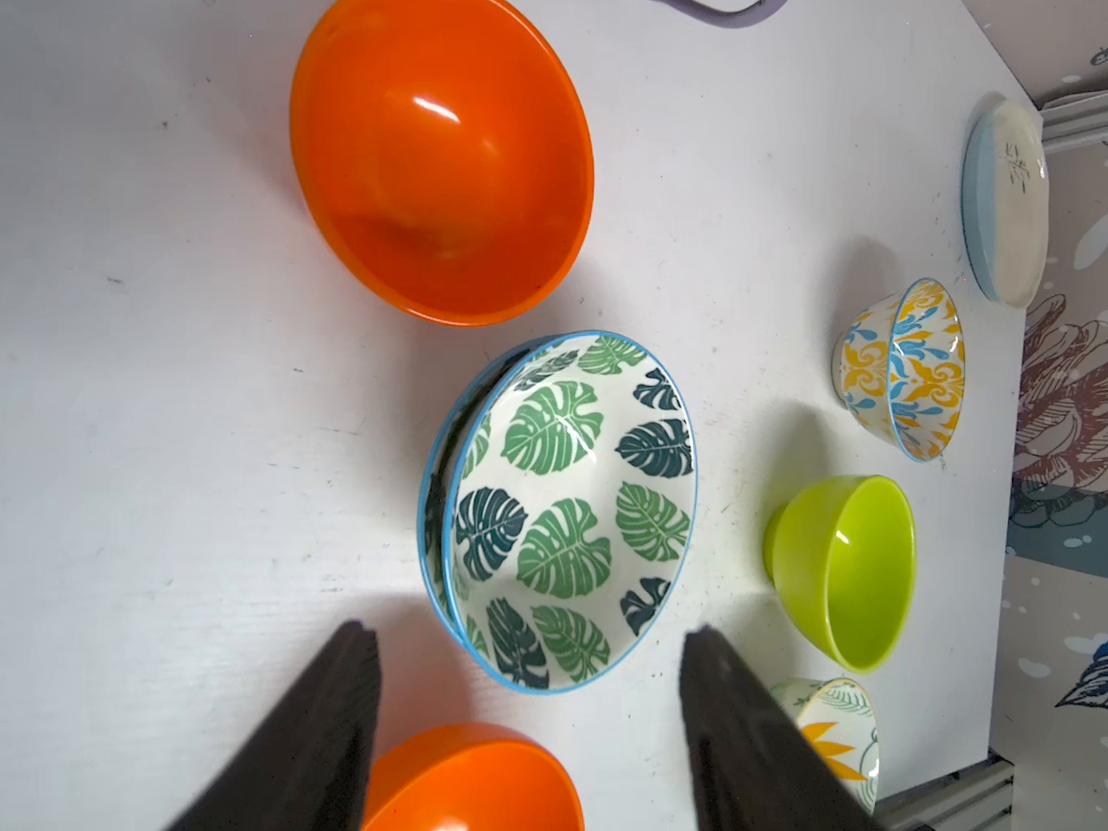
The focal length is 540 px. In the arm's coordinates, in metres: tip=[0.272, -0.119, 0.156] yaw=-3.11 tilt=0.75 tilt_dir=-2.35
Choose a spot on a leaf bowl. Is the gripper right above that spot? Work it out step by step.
Leaf bowl: pixel (573, 493)
Going straight down, the gripper lands at: (334, 487)
Error right in the picture ≈ 0.099 m
Error up in the picture ≈ -0.010 m
Picture right, in the arm's axes = (cos(yaw), sin(yaw)) = (cos(-3.11), sin(-3.11)) = (-1.000, -0.032)
Picture up, in the arm's axes = (-sin(yaw), cos(yaw)) = (0.032, -1.000)
Move = error right × picture right + error up × picture up = 0.099 × (-1.000, -0.032) + (-0.010) × (0.032, -1.000) = (-0.099, 0.007) m
New position = tip + move = (0.272, -0.119) + (-0.099, 0.007) = (0.173, -0.112) m
Distance to move = √((-0.099)² + 0.007²) = 0.099 m
Lined up (within 0.02 m)? 0.099 ≥ 0.02, so no
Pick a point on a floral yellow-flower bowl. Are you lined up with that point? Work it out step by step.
Floral yellow-flower bowl: pixel (914, 403)
Going straight down, the gripper lands at: (334, 487)
Error right in the picture ≈ 0.428 m
Error up in the picture ≈ 0.012 m
Picture right, in the arm's axes = (cos(yaw), sin(yaw)) = (cos(-3.11), sin(-3.11)) = (-1.000, -0.032)
Picture up, in the arm's axes = (-sin(yaw), cos(yaw)) = (0.032, -1.000)
Move = error right × picture right + error up × picture up = 0.428 × (-1.000, -0.032) + 0.012 × (0.032, -1.000) = (-0.428, -0.026) m
New position = tip + move = (0.272, -0.119) + (-0.428, -0.026) = (-0.156, -0.145) m
Distance to move = √((-0.428)² + (-0.026)²) = 0.429 m
Lined up (within 0.02 m)? 0.429 ≥ 0.02, so no
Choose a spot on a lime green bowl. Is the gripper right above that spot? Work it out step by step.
Lime green bowl: pixel (845, 613)
Going straight down, the gripper lands at: (334, 487)
Error right in the picture ≈ 0.323 m
Error up in the picture ≈ -0.114 m
Picture right, in the arm's axes = (cos(yaw), sin(yaw)) = (cos(-3.11), sin(-3.11)) = (-1.000, -0.032)
Picture up, in the arm's axes = (-sin(yaw), cos(yaw)) = (0.032, -1.000)
Move = error right × picture right + error up × picture up = 0.323 × (-1.000, -0.032) + (-0.114) × (0.032, -1.000) = (-0.327, 0.104) m
New position = tip + move = (0.272, -0.119) + (-0.327, 0.104) = (-0.055, -0.015) m
Distance to move = √((-0.327)² + 0.104²) = 0.343 m
Lined up (within 0.02 m)? 0.343 ≥ 0.02, so no
